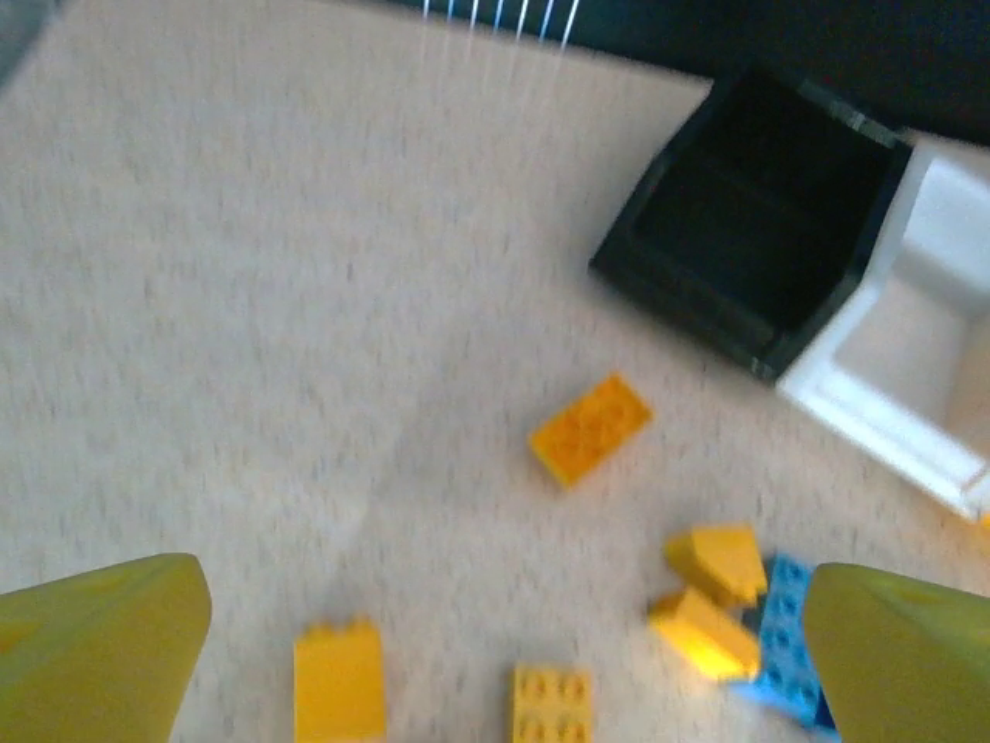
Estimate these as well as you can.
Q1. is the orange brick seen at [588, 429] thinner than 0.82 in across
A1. no

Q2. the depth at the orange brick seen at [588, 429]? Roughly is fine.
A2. 12 in or so.

